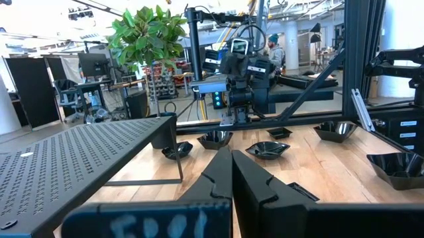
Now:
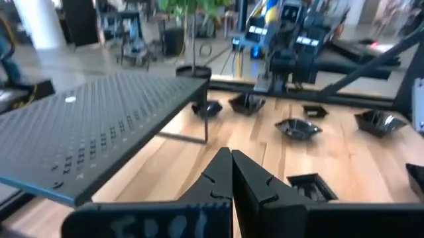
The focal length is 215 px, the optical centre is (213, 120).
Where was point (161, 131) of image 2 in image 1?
[135, 180]
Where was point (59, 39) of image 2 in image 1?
[13, 123]
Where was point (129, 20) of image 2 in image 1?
[90, 92]
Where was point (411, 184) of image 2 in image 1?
[377, 172]
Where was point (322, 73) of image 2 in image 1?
[279, 104]
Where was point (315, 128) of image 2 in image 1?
[283, 145]
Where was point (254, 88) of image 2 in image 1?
[220, 125]
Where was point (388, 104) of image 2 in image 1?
[338, 115]
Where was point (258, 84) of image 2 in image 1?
[223, 120]
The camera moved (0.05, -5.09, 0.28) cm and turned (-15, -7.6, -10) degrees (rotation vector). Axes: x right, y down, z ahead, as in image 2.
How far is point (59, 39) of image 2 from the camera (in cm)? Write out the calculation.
Same point in image 1: (13, 123)
Lens distortion: small
With the camera's turn undone = (13, 123) rotated by (15, 7.6, 10) degrees = (60, 37)
Parallax in y = 37 - 39 = -2 px, too small to triangulate
Depth ≈ 472.0 cm
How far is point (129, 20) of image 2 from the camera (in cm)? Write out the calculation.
Same point in image 1: (90, 92)
Lens distortion: small
With the camera's turn undone = (90, 92) rotated by (15, 7.6, 10) degrees = (129, 16)
Parallax in y = 16 - 20 = -4 px, too small to triangulate
Depth ≈ 360.5 cm
